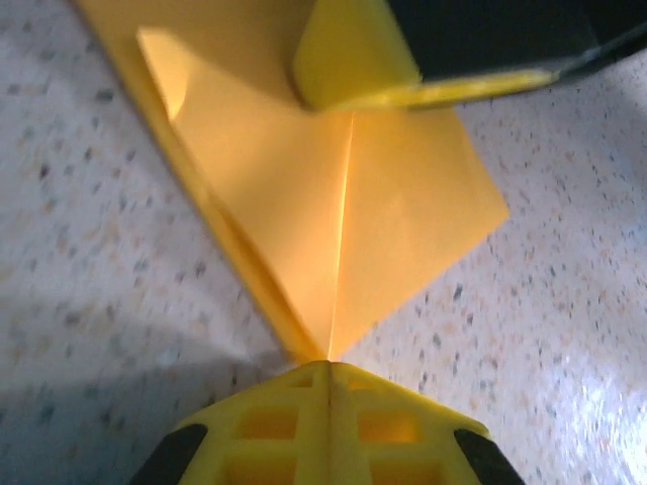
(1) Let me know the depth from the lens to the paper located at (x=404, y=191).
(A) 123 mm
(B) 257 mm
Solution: A
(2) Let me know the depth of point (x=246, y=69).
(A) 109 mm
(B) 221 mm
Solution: A
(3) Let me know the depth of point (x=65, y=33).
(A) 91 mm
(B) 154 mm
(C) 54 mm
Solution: A
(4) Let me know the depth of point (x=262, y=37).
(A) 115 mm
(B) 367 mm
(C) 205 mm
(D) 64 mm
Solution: A
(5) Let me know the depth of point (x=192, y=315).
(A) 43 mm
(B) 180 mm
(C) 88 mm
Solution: C
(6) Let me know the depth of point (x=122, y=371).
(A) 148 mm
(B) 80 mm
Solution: B
